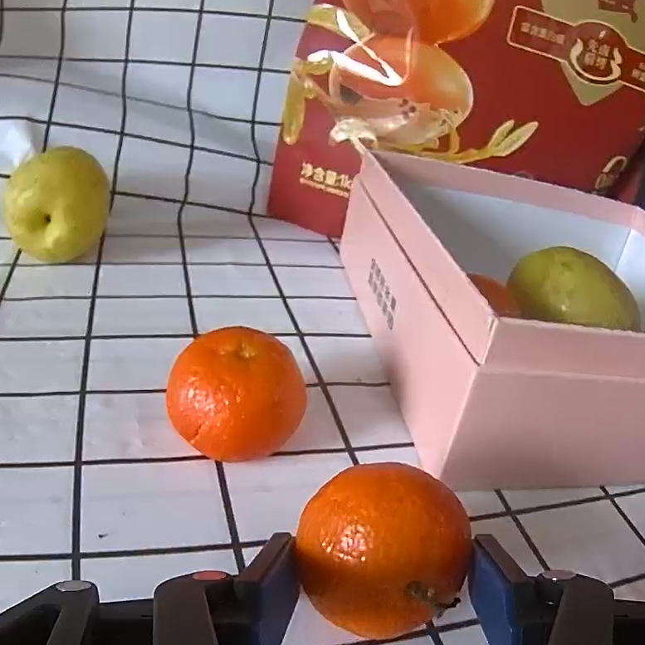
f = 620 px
Given a 32 mm finger opening, is the mandarin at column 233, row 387 too wide? Reply YES or NO. Answer: YES
what's the camera-frame offset from the mandarin at column 233, row 387 to the red bag at column 505, row 12 (left/right, up/down, forward/back)? Answer in millimeters. Use signs: + is right and up and forward. Answer: +118, +222, +121
